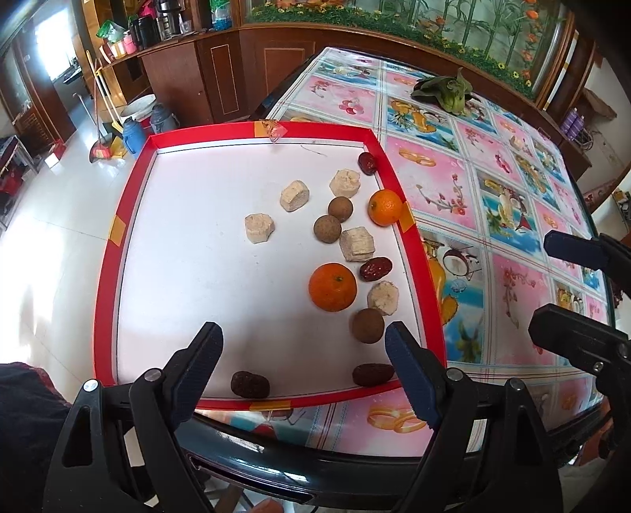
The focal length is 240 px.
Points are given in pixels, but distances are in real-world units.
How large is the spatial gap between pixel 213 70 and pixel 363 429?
5.135 ft

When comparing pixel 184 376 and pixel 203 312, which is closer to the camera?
pixel 184 376

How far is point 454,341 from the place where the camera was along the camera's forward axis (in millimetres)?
177

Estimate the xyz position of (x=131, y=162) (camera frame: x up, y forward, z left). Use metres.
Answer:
(0.706, 1.342, 1.260)

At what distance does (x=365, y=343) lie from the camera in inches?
6.69

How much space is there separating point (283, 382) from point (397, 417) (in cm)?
9.4

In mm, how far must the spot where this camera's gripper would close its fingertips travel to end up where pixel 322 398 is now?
56

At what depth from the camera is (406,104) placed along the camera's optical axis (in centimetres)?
34.7

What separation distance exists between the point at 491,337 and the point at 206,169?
0.339 meters

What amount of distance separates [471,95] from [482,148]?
0.158 m

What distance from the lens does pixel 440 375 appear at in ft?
0.224

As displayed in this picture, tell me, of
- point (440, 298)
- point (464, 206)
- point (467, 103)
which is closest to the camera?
point (440, 298)

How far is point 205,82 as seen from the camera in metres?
1.041

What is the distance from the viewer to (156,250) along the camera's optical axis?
187 mm

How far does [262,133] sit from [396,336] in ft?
0.790

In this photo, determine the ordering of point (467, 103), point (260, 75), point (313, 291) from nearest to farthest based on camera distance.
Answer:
point (313, 291) < point (467, 103) < point (260, 75)

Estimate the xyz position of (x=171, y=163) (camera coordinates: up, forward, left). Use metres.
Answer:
(0.107, 0.230, 0.149)

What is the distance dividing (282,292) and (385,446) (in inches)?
5.88

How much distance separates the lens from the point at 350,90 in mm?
352

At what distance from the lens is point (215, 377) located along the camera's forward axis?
0.496ft

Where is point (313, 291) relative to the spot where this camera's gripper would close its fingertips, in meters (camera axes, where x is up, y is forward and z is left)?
(0.013, 0.032, -0.007)

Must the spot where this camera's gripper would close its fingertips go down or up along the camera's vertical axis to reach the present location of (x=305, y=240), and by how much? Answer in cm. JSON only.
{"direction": "up", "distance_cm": 5.0}

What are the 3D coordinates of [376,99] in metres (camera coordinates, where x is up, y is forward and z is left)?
(0.278, 0.344, -0.128)

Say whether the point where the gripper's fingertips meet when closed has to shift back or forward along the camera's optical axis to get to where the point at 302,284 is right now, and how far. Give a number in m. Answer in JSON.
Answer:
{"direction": "forward", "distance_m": 0.056}

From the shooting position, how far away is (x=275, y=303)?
7.01 inches

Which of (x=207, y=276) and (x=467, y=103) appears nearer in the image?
(x=207, y=276)

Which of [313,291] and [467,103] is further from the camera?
[467,103]
